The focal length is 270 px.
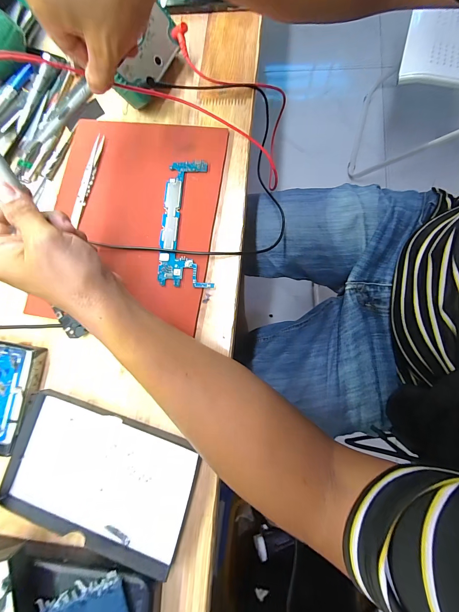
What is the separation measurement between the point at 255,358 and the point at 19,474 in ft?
1.079

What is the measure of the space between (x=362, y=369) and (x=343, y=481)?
22.5cm

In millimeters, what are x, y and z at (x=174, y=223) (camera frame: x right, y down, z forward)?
(-60, -96, 283)

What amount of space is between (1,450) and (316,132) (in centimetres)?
149.3

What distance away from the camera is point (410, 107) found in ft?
3.124

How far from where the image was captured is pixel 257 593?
751 mm

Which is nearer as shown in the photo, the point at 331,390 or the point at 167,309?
the point at 167,309

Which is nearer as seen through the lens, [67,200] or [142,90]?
[142,90]

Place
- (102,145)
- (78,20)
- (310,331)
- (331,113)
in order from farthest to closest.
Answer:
(331,113) > (310,331) > (102,145) > (78,20)

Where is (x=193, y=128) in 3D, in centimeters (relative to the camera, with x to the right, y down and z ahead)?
(-4.3, -21.8, 28.9)

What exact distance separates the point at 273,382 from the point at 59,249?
0.364 m

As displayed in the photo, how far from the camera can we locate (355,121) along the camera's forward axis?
1.152m

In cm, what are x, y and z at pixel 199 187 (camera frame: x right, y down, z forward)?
(-3.4, -14.1, 28.7)

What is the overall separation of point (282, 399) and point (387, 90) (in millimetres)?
1338

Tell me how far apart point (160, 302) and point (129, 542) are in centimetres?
21.7

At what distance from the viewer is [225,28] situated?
298 millimetres

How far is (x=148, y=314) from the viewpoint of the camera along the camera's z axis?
231mm

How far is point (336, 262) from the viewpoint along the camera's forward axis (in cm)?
42.7

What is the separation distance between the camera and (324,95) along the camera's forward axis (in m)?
1.062

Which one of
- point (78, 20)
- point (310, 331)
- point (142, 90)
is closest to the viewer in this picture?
point (78, 20)

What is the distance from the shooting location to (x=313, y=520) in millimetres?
219

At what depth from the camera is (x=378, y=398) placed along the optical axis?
422 millimetres

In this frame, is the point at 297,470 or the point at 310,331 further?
the point at 310,331
